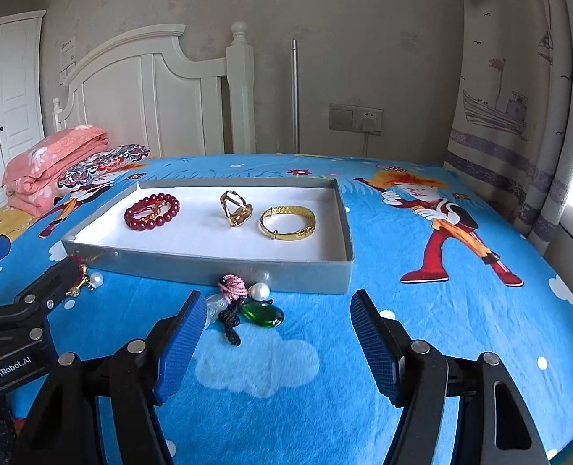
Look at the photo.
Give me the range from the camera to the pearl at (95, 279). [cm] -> 18.7 cm
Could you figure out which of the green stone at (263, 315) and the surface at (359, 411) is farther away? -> the green stone at (263, 315)
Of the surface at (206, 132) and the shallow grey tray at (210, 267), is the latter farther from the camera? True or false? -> false
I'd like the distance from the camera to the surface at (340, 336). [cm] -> 16.0 cm
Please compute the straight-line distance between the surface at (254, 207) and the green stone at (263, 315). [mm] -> 168 mm
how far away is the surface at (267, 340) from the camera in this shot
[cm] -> 15.8 cm
